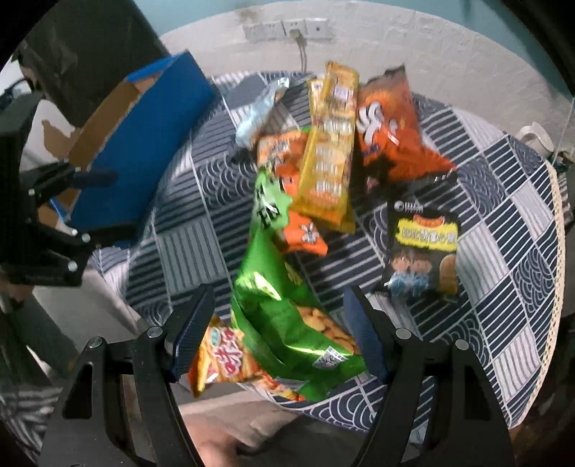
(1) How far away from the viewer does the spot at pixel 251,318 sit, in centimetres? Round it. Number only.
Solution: 14
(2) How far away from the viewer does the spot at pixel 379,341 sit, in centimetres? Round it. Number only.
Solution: 7
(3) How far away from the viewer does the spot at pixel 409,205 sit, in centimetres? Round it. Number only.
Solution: 20
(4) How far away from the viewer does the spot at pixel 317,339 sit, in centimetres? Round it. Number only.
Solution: 12
